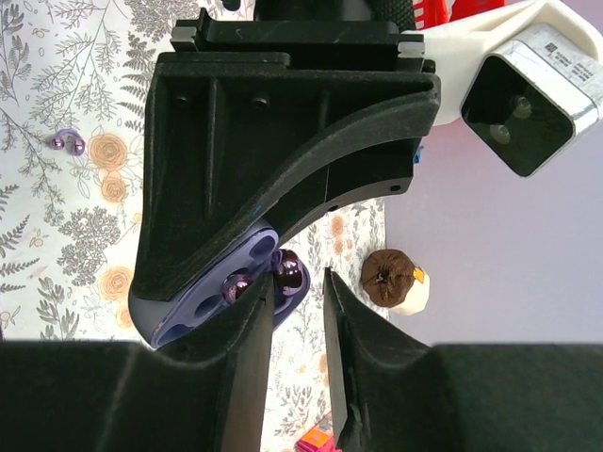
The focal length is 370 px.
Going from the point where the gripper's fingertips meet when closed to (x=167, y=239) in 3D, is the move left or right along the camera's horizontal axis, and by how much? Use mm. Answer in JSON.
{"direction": "left", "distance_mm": 46}

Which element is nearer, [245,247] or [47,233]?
[245,247]

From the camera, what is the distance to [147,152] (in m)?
0.130

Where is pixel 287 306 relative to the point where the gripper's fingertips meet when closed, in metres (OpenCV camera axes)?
(-0.004, 0.012, 0.004)

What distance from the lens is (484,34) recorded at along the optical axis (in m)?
0.125

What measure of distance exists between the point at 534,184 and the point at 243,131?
0.714m

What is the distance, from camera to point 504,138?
148 mm

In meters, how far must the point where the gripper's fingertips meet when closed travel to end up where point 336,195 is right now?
0.044

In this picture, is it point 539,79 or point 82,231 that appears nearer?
point 539,79

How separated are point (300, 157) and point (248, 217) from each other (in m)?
0.027

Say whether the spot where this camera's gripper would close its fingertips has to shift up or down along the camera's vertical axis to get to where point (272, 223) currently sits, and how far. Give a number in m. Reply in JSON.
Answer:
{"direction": "up", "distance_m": 0.022}

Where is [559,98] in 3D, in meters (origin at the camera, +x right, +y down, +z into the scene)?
(0.083, -0.043, 0.119)

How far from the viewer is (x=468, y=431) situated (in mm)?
30

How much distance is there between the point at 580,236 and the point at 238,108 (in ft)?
2.394

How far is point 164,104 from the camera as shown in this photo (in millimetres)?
131

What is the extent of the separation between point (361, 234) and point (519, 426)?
29.83 inches

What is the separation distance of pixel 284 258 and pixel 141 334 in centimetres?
6.1

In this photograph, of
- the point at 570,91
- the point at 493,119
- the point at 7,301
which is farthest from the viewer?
the point at 7,301

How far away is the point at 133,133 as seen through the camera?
1.379 feet

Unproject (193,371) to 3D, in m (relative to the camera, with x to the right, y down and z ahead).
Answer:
(-0.013, 0.017, 0.044)

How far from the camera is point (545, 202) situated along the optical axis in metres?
0.674

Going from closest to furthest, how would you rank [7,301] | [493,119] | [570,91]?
[570,91] < [493,119] < [7,301]

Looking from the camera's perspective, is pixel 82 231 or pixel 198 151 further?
pixel 82 231

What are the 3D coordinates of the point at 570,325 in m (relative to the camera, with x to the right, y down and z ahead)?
(0.493, 0.175, 0.672)

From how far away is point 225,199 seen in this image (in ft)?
0.426

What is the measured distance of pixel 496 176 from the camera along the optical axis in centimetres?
72.1

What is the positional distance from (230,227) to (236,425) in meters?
0.069
